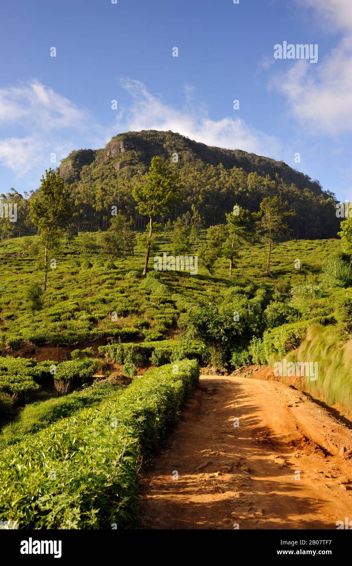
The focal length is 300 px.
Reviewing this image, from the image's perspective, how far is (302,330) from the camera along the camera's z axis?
15.0 m

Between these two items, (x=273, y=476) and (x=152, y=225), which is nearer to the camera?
(x=273, y=476)

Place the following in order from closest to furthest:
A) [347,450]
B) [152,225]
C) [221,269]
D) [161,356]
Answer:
[347,450], [161,356], [152,225], [221,269]

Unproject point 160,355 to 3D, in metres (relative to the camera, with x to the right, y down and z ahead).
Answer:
(-0.99, 4.55, 19.02)

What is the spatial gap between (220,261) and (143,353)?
42.6m

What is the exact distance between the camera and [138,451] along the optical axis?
188 inches

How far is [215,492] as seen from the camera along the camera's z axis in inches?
192

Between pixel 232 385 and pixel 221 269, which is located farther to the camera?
pixel 221 269

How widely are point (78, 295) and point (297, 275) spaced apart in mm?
30118

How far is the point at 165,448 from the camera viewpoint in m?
6.93

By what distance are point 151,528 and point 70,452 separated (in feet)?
4.84

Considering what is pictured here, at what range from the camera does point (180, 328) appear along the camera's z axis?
80.5 feet

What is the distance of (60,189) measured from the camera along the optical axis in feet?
131

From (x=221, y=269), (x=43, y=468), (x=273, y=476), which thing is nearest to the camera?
(x=43, y=468)

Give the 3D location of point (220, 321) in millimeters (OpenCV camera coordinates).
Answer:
(3033, 2578, 20578)

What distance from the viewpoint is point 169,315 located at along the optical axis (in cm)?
2650

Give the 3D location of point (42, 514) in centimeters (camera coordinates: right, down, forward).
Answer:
(-132, 229, 300)

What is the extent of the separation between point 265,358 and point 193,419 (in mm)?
9138

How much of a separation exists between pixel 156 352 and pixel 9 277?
31141mm

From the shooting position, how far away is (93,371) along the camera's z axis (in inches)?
643

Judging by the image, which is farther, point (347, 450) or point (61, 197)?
point (61, 197)

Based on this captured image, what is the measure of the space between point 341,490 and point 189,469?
8.66 feet

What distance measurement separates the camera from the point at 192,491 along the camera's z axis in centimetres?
491
